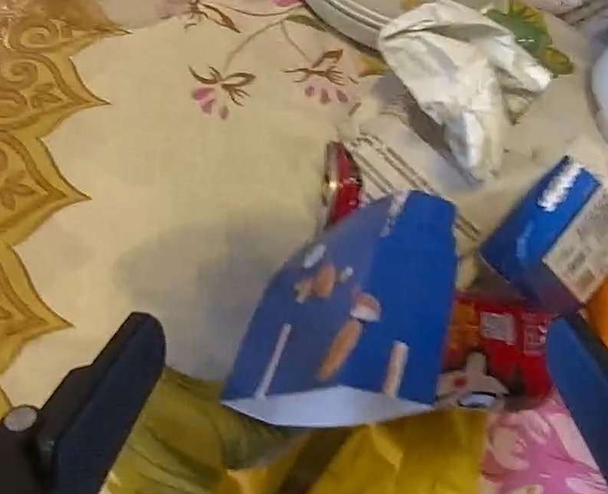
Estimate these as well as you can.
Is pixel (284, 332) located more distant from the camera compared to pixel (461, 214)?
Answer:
No.
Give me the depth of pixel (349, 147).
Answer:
19.5 cm.
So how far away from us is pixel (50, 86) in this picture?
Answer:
21.8 cm.
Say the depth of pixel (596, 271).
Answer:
20.1 cm.
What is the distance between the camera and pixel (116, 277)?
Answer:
18.9 cm.
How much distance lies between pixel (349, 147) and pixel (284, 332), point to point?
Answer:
8.6 cm.
